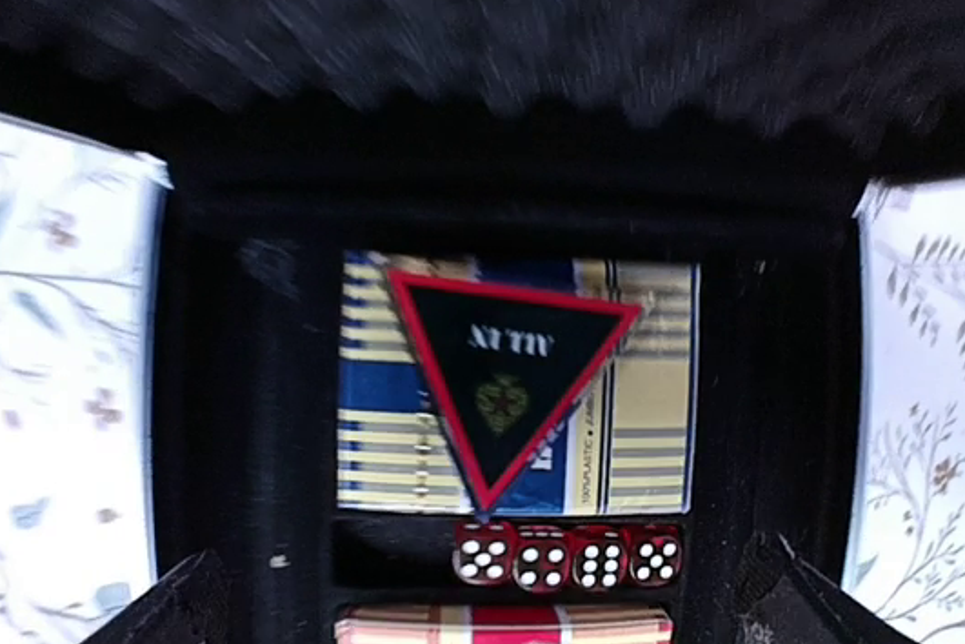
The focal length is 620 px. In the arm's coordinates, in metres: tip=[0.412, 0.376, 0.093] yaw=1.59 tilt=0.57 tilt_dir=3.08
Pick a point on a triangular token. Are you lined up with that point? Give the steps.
Triangular token: pixel (507, 352)
Spot straight below the gripper: (476, 523)
Offset right in the picture ≈ 0.008 m
Offset up in the picture ≈ 0.040 m
Picture right, in the arm's axes = (cos(yaw), sin(yaw)) = (cos(1.59), sin(1.59)) = (-0.019, 1.000)
Picture up, in the arm's axes = (-sin(yaw), cos(yaw)) = (-1.000, -0.019)
Move = offset right * picture right + offset up * picture up = 0.008 * (-0.019, 1.000) + 0.040 * (-1.000, -0.019) = (-0.040, 0.007) m
New position = tip + move = (0.412, 0.376) + (-0.040, 0.007) = (0.372, 0.383) m
Length of the move = sqrt((-0.040)^2 + 0.007^2) = 0.041 m
Lined up (within 0.02 m)? 0.041 >= 0.02, so no
